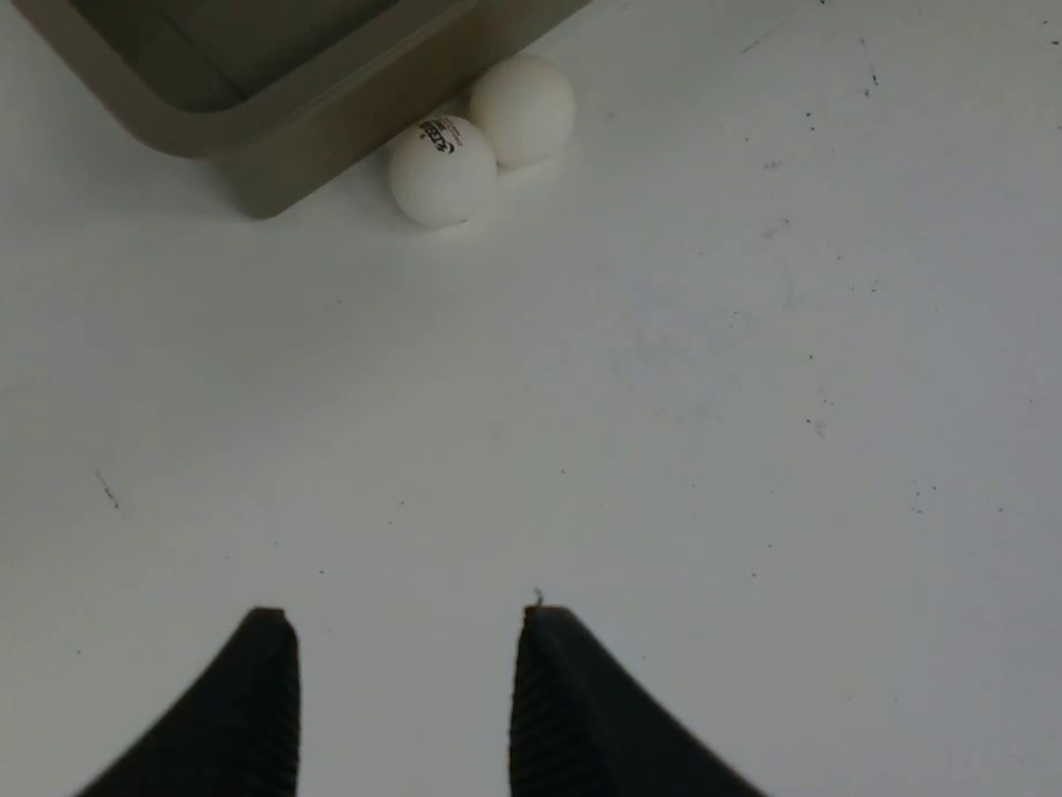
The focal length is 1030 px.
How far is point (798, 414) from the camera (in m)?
0.36
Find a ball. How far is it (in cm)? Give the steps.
Pixel: (521, 101)
Edges: (498, 64), (553, 153)
Size in pixels = √((553 - 498)² + (153 - 64)²) = 105 px
Real size ≈ 3.9 cm
Distance = focal length · real size / size in pixels = 1030 · 3.9 / 105 = 38.3 cm
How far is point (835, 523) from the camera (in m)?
0.34
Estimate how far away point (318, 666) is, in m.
0.33
